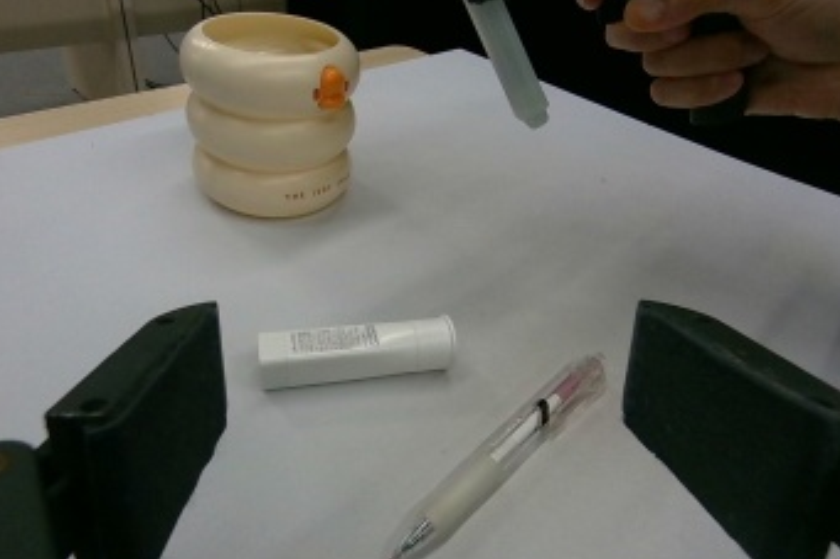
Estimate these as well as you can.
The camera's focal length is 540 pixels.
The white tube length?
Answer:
Best guess, 8.6 cm.
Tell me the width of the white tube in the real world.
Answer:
About 2.3 cm across.
